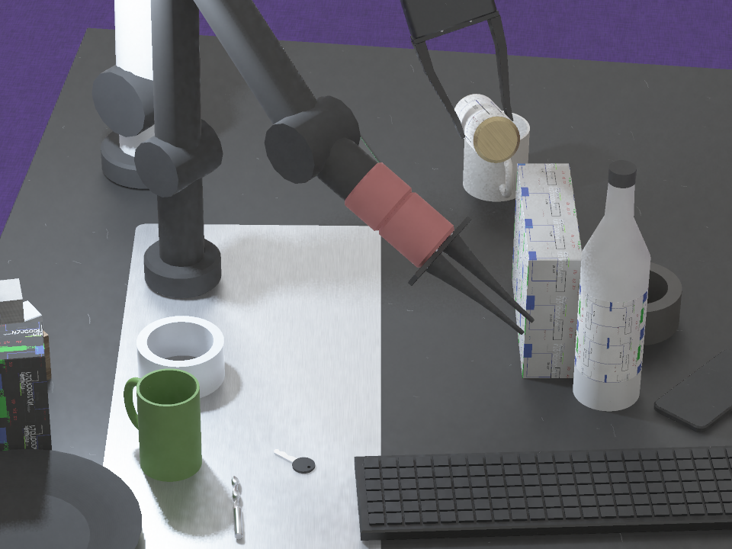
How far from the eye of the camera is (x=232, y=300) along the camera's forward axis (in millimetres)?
3188

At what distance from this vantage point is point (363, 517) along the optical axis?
2.83 meters

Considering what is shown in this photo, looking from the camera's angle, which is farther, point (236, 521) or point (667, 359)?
point (667, 359)

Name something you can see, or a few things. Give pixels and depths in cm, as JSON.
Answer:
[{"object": "box", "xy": [546, 269], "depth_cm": 297.8}, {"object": "bottle", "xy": [612, 301], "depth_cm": 292.9}]

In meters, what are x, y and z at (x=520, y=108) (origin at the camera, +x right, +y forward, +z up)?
(0.206, 3.563, 0.222)

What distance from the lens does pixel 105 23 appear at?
526.7 cm

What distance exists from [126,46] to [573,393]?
2.380 feet

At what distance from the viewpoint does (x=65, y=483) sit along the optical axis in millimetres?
2883

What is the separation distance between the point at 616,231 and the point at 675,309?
0.25 meters

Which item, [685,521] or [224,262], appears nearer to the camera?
[685,521]

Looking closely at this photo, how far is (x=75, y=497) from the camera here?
2.87m

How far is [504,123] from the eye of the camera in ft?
9.70

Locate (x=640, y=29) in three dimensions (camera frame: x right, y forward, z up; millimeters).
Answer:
(541, 5265, 484)

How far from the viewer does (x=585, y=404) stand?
3.02 m

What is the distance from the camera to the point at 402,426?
2987 mm

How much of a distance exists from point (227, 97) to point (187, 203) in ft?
1.55

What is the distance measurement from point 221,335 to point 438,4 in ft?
1.48

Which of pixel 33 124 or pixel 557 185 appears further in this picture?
pixel 33 124
